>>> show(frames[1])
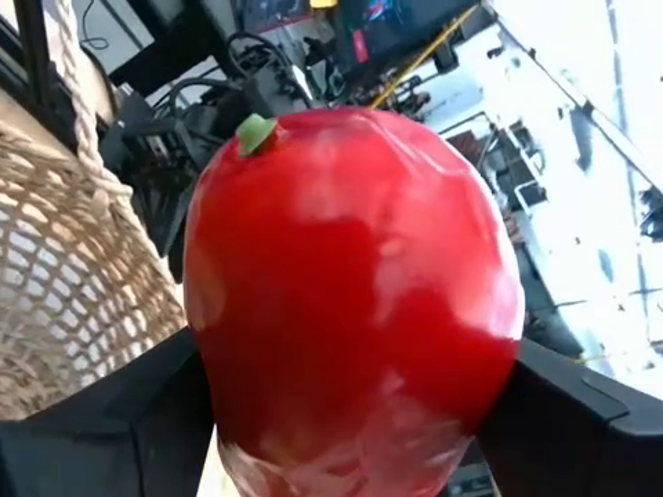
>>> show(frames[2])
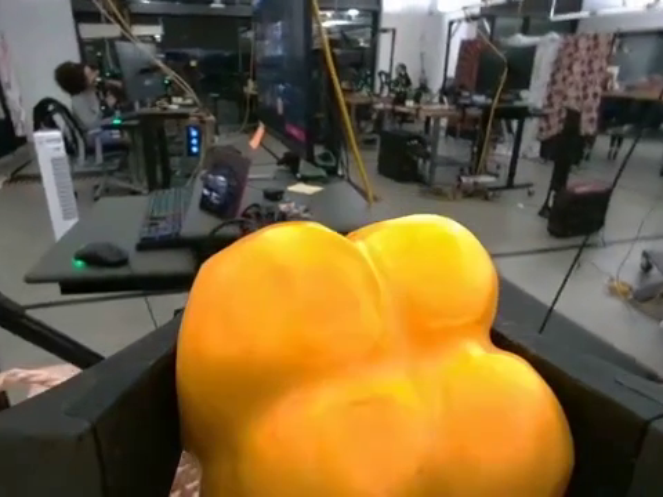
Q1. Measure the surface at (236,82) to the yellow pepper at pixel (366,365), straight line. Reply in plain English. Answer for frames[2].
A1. About 5216 mm, straight-line.

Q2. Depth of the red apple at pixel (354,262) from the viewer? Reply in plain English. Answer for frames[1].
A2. I'd estimate 65 mm.

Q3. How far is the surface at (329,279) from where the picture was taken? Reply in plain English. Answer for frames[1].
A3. Roughly 65 mm from the viewpoint.

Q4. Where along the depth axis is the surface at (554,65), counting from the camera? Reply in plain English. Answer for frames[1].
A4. About 4489 mm from the camera.

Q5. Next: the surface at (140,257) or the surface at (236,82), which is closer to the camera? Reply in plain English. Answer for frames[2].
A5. I'd say the surface at (140,257).

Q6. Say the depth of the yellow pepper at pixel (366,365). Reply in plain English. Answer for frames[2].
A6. 75 mm or so.

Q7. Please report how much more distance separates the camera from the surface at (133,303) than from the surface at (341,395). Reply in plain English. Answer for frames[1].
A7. About 303 mm.

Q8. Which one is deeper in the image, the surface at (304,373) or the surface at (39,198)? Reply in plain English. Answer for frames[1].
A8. The surface at (39,198) is the more distant one.

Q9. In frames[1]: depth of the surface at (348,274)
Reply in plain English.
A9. The depth is 65 mm.

